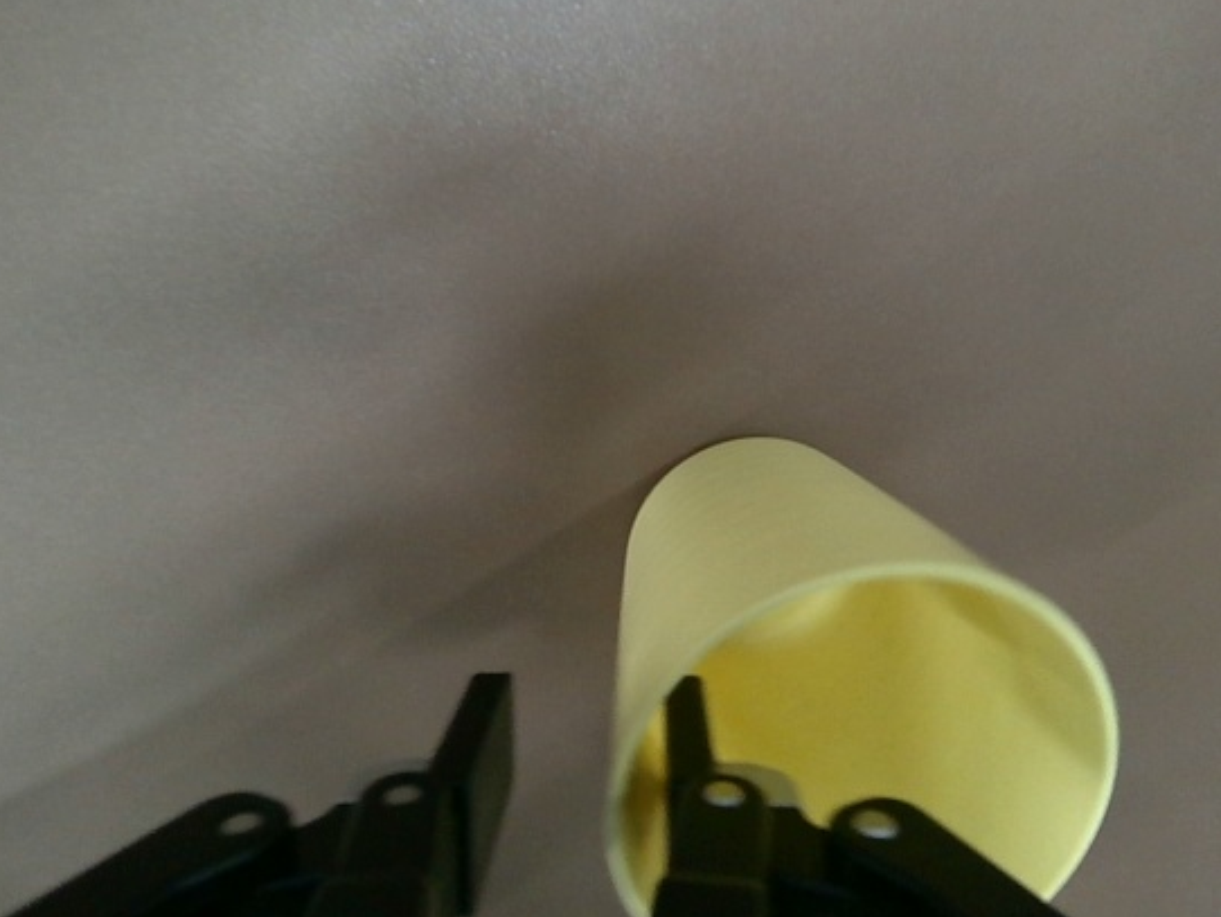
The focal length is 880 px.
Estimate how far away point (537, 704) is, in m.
0.216
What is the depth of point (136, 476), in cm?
18.7
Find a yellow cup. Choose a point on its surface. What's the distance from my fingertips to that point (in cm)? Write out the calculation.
Where the fingertips would meet: pixel (587, 725), depth ≈ 16.4 cm
Yellow cup: pixel (872, 665), depth ≈ 20.4 cm
Ahead = object depth - fingertip depth = 20.4 - 16.4 = 4.0 cm
Right of the fingertips ≈ 6.4 cm
Down from the fingertips ≈ 0.1 cm
Distance = √(ahead² + right² + down²) = √(4.0² + 6.4² + 0.1²) = 7.5 cm
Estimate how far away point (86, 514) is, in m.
0.188
